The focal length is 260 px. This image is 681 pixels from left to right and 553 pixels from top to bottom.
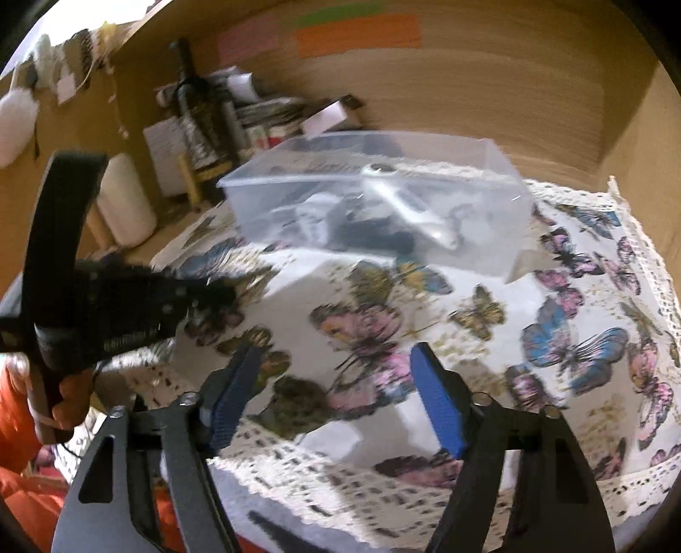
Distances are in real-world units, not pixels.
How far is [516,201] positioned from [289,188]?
6.50 inches

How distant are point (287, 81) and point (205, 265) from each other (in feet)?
1.21

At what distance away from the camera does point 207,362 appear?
161 millimetres

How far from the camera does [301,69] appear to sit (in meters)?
0.34

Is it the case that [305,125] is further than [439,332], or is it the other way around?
[305,125]

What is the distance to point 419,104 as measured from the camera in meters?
0.33

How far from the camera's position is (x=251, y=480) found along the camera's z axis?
0.330 feet

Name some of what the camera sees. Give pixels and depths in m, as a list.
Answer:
- dark bottle (196, 110): 0.268 m
- white cylinder (125, 200): 0.295 m

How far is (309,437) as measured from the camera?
0.12 m

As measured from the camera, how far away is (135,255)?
0.32 metres

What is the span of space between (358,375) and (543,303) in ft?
0.49

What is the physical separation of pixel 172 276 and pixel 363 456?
0.560 ft

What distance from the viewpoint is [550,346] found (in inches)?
5.02

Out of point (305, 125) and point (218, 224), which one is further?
point (305, 125)

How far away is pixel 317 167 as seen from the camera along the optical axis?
1.171 feet

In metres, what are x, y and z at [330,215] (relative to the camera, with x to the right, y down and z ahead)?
(-0.003, -0.052, 0.201)

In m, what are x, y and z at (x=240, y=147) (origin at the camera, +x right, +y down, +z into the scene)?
(-0.147, -0.211, 0.356)

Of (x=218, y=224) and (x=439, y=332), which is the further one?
(x=218, y=224)
